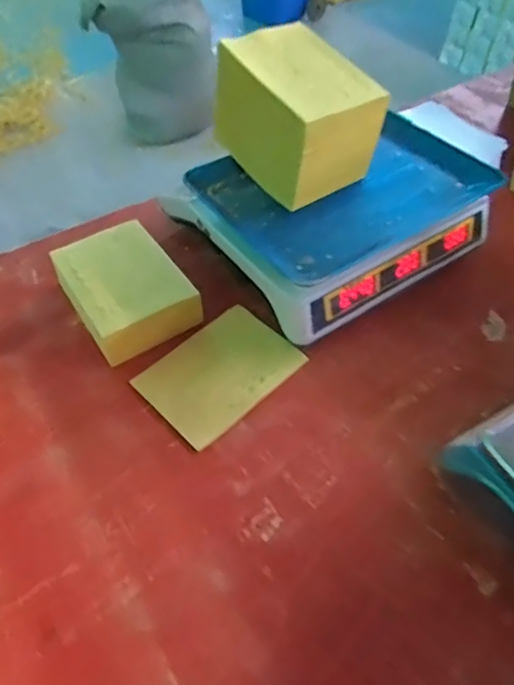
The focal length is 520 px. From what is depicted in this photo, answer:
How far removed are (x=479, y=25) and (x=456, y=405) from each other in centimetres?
245.7

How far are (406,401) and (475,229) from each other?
24.9cm

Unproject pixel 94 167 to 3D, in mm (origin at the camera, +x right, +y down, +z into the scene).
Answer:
(-732, -787, 2301)

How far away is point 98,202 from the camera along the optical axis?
2292mm

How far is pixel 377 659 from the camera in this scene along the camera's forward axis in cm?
41.1

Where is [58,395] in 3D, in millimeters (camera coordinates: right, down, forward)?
(-208, 55, 549)

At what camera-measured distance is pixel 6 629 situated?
0.420m

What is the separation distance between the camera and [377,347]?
0.589m

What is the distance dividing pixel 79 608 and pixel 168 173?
2075 mm

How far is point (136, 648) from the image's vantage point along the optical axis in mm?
411

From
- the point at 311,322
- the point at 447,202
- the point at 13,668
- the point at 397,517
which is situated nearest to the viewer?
the point at 13,668

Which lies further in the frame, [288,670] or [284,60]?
[284,60]

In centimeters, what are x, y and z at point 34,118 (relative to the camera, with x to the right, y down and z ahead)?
(-101.9, -102.8, 233.9)

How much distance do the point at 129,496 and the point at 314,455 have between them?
178 millimetres

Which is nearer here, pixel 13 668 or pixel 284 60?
pixel 13 668

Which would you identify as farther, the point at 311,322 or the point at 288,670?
the point at 311,322

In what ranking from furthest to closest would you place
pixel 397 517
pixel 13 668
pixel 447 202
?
pixel 447 202 → pixel 397 517 → pixel 13 668

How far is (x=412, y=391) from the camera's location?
0.557 metres

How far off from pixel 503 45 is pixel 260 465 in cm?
249.3

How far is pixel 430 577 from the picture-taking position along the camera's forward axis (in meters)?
0.444

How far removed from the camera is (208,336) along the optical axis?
59.5 cm

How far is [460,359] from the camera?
58.2 cm

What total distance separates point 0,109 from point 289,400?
2.463m
